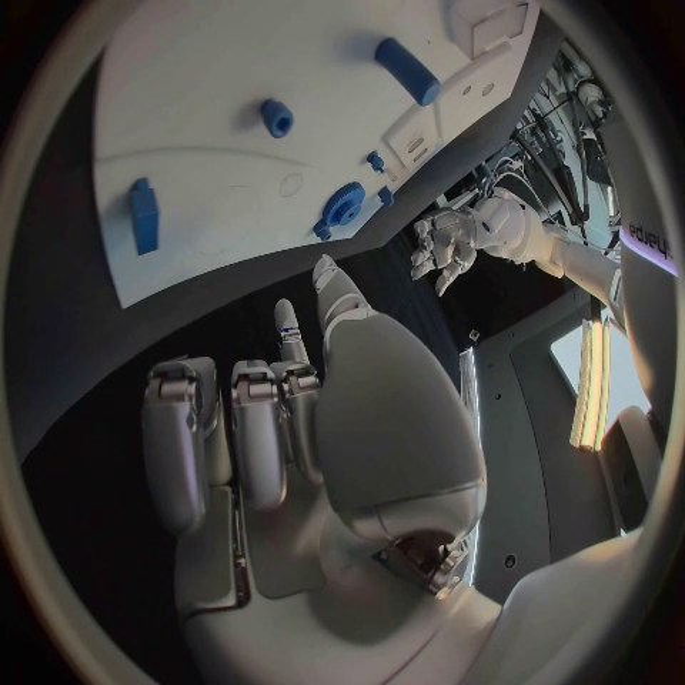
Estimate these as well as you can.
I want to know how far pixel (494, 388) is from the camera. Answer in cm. 172.8 cm
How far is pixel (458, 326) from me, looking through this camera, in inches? 104.2 in
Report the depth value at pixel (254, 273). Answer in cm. 25.9 cm
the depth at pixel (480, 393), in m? 1.833 m
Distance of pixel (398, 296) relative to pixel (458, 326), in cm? 179.0 cm
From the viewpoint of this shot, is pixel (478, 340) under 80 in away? No
